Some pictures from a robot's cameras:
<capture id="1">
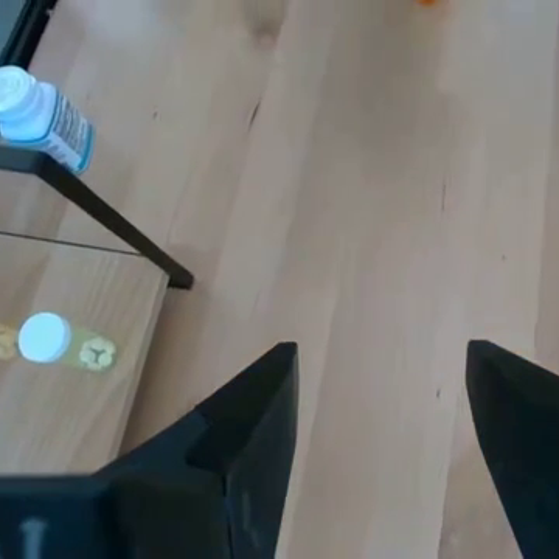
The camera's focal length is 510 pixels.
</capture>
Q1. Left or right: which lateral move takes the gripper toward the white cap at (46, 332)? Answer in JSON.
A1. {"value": "left"}

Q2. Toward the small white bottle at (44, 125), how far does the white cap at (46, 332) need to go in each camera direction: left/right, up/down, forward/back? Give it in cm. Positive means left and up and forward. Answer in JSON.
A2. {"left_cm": 6.2, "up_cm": 14.4, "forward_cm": 10.4}

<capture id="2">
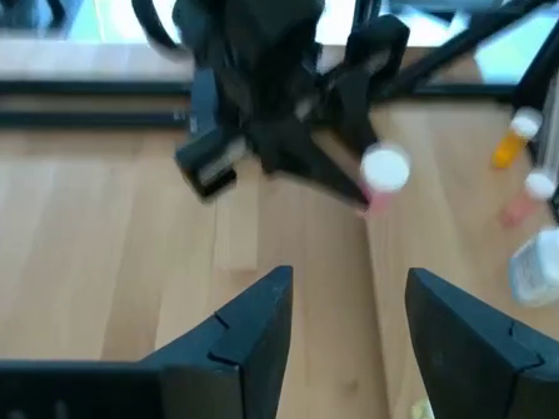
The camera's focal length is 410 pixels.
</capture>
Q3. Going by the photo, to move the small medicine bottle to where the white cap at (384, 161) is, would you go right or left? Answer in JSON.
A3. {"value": "left"}

